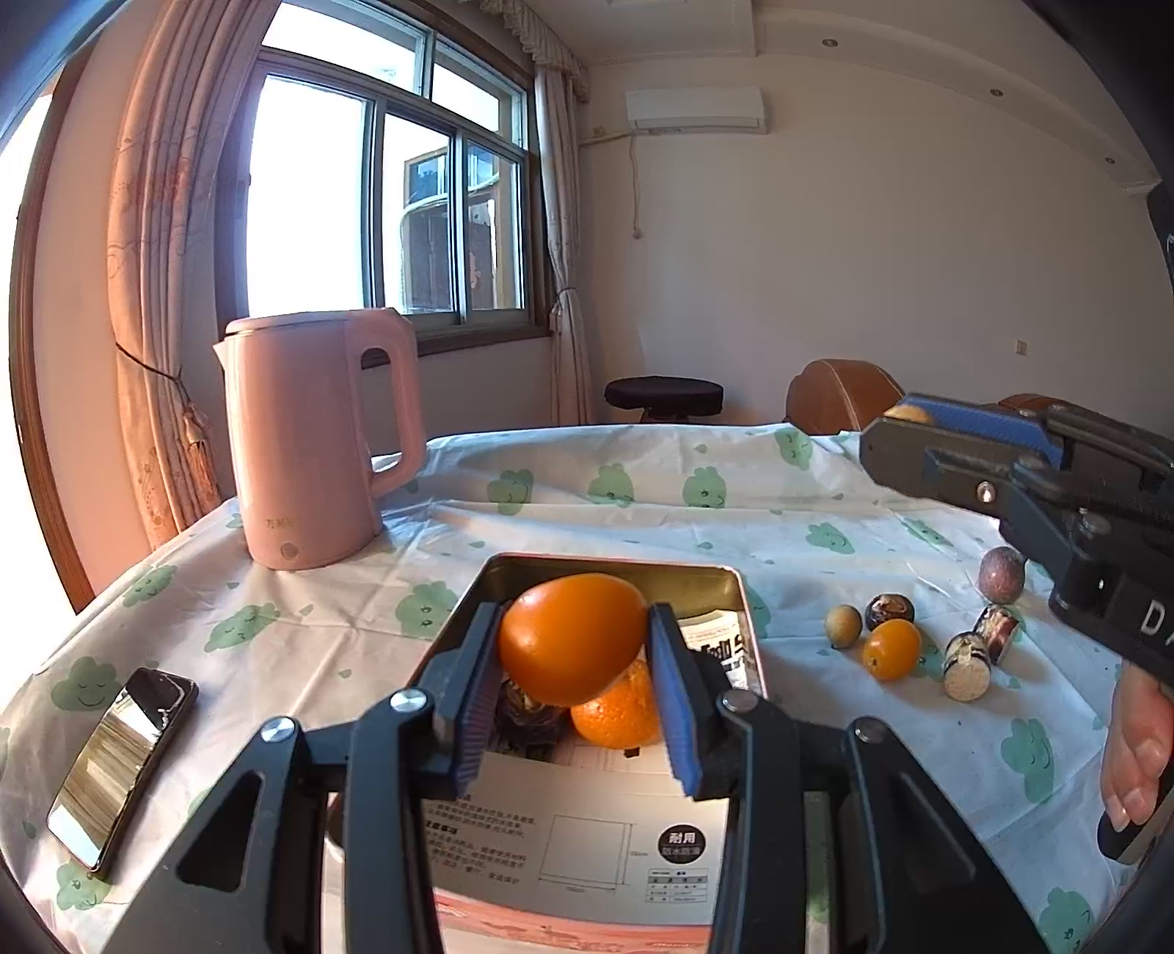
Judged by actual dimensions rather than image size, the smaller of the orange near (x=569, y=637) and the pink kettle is the orange.
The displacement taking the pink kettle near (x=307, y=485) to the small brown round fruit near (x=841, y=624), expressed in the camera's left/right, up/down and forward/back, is 38.0 centimetres right, 8.7 centimetres down and 9.5 centimetres back.
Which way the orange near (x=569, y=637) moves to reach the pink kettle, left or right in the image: left.
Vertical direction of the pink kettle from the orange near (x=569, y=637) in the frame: up
